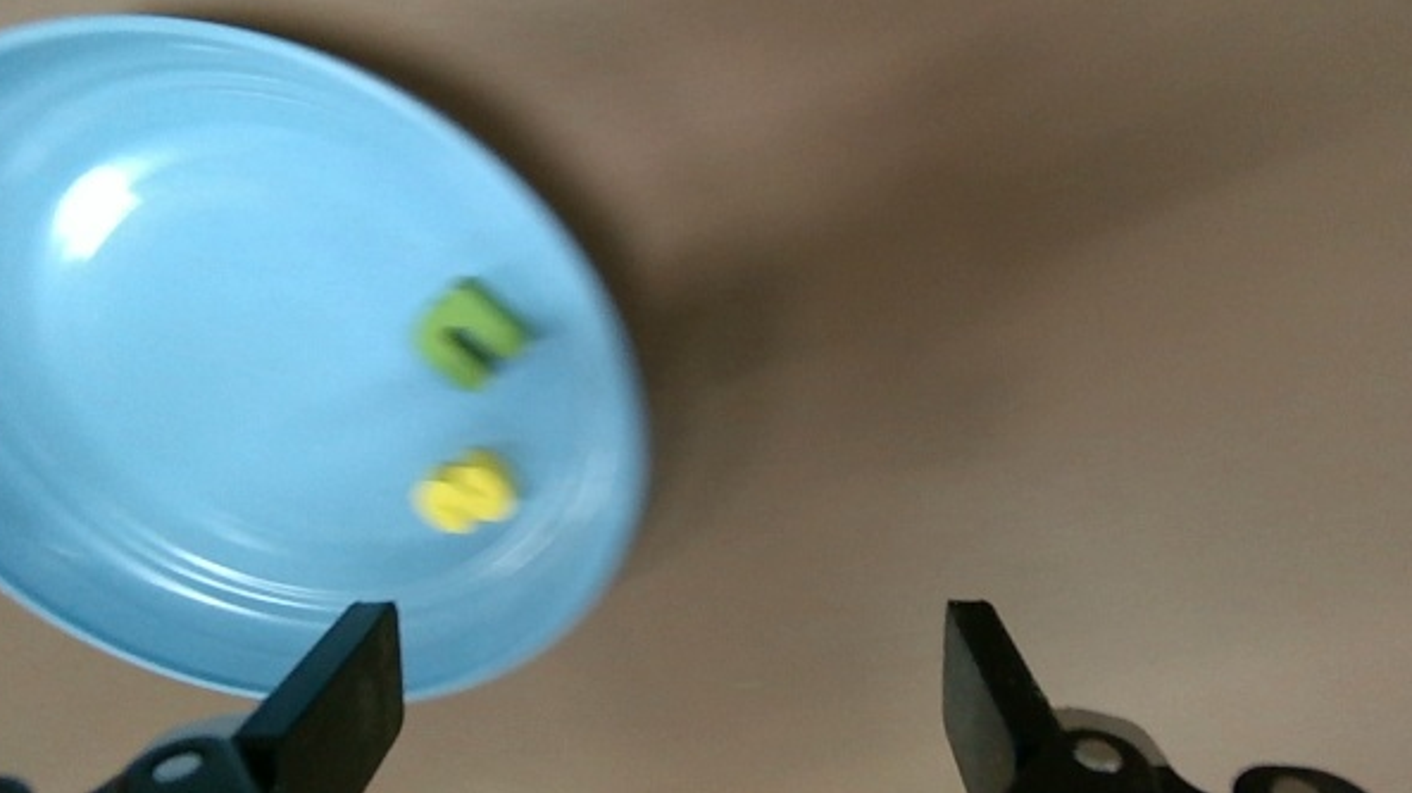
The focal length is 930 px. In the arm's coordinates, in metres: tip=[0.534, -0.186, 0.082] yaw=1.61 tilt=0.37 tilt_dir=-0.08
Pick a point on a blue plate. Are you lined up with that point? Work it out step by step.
Blue plate: at (220, 225)
Spot straight below the gripper: (708, 357)
Gap right in the image ≈ -0.120 m
Gap up in the image ≈ 0.041 m
Image right, in the arm's axes = (cos(yaw), sin(yaw)) = (cos(1.61), sin(1.61)) = (-0.039, 0.999)
Image up, in the arm's axes = (-sin(yaw), cos(yaw)) = (-0.999, -0.039)
Move = gap right × image right + gap up × image up = -0.120 × (-0.039, 0.999) + 0.041 × (-0.999, -0.039) = (-0.036, -0.121) m
Target = tip + move = (0.534, -0.186) + (-0.036, -0.121) = (0.498, -0.307) m
Length of the move = √((-0.036)² + (-0.121)²) = 0.126 m
Lined up (within 0.02 m)? 0.126 ≥ 0.02, so no
